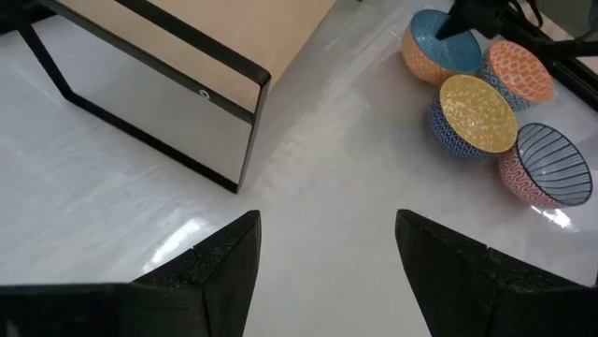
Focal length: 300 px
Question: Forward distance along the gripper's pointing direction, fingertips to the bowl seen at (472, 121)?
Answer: 32.5 cm

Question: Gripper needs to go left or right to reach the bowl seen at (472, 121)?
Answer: right

